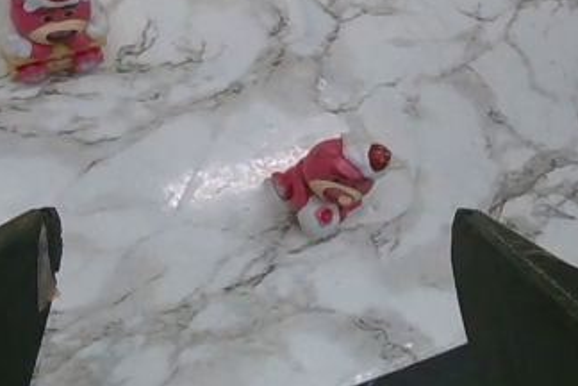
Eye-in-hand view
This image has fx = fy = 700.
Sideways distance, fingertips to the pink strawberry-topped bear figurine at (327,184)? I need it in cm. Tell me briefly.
2.8 cm to the right, more or less.
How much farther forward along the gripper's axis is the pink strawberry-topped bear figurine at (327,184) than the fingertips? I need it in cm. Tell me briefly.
12.3 cm or so.
